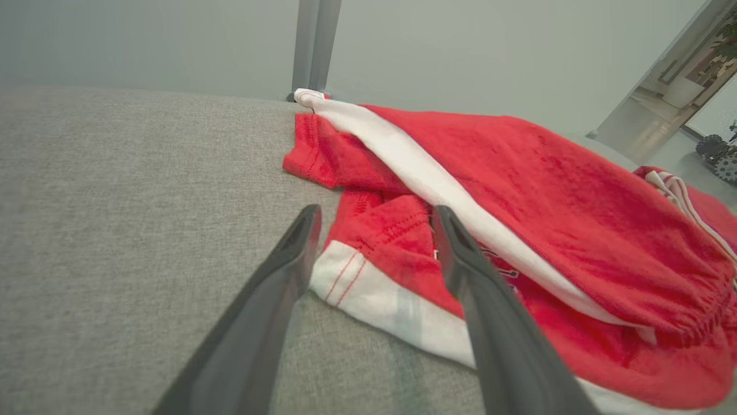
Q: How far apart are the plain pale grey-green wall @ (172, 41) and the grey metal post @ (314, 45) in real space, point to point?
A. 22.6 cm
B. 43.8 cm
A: A
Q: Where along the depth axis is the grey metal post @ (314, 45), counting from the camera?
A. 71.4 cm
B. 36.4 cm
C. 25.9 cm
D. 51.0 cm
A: D
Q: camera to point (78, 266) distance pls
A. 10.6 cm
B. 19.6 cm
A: A
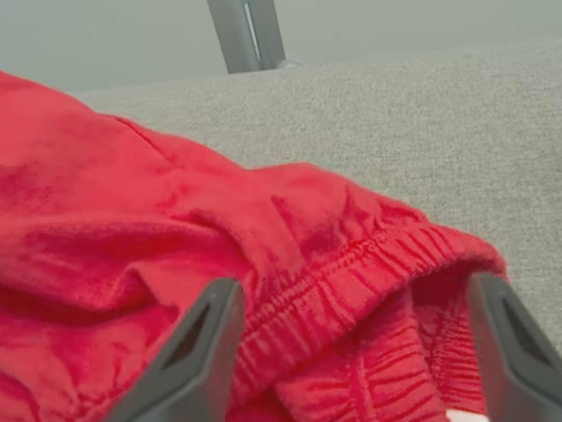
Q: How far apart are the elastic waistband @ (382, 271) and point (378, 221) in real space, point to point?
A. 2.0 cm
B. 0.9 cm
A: A
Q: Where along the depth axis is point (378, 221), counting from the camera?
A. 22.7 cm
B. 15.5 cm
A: B
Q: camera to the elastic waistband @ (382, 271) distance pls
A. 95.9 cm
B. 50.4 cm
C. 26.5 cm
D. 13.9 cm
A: D
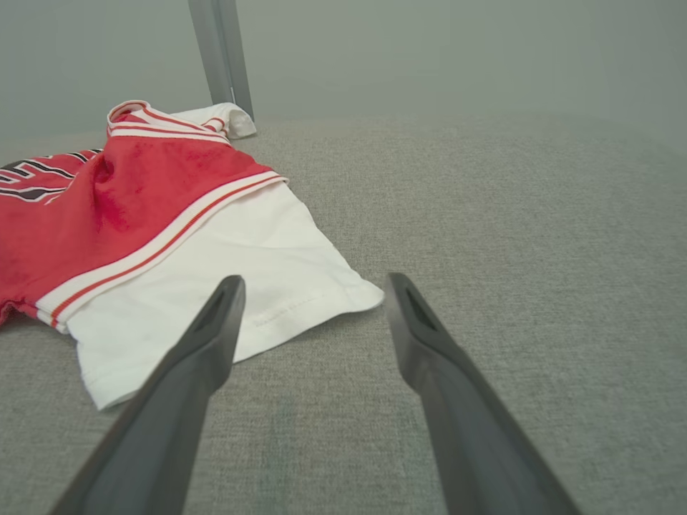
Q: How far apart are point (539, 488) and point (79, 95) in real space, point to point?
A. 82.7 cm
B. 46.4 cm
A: A
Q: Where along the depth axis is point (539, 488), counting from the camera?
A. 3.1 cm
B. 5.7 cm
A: B
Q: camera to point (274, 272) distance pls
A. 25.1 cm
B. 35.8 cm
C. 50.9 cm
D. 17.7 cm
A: D
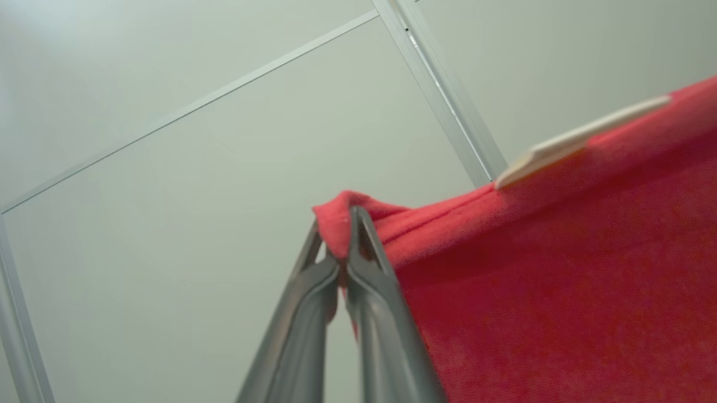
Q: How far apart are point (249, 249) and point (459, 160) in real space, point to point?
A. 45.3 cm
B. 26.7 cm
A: A
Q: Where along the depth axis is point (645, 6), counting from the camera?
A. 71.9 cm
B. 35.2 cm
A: A
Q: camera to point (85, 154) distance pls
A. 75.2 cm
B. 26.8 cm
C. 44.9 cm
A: A
